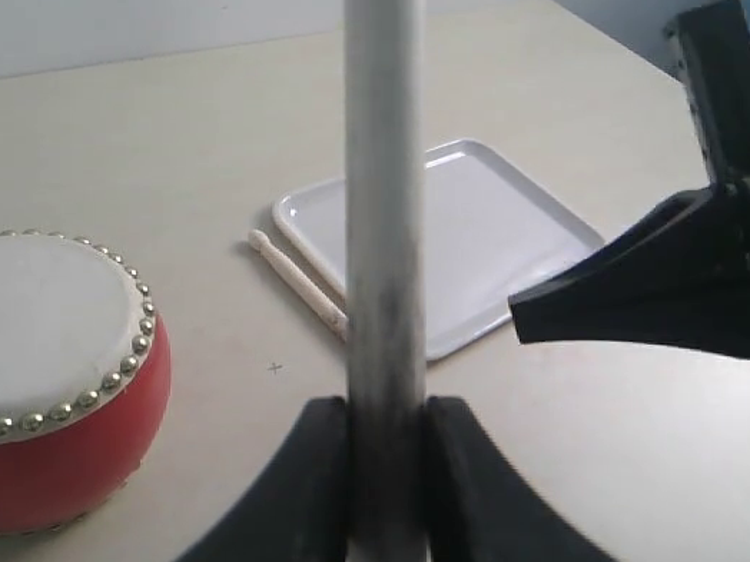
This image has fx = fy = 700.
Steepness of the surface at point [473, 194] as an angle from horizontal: 1 deg
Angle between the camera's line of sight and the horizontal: 44 deg
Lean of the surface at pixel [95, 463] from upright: 3 deg
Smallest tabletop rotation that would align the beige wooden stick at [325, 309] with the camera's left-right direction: 46 deg
